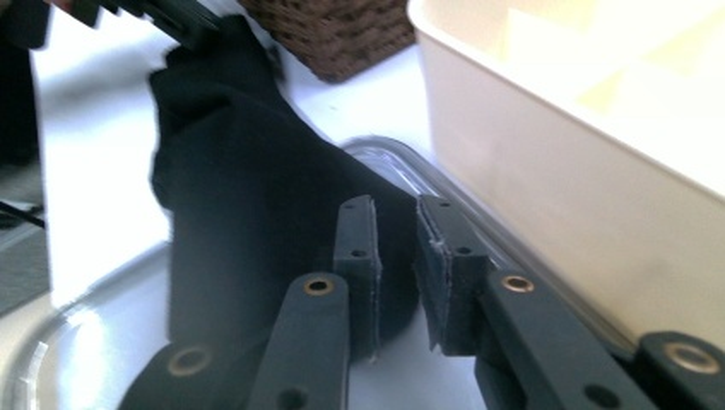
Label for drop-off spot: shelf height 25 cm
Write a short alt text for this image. A robot gripper reaches toward dark fabric draped over a clear tray, beside a cream-colored bin.
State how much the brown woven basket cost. I can't tell the basket's price from a photo.
What's the camera's distance to the point at (248, 214)? 165 millimeters.
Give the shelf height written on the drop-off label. 25 cm
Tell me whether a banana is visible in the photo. No, there isn't one.
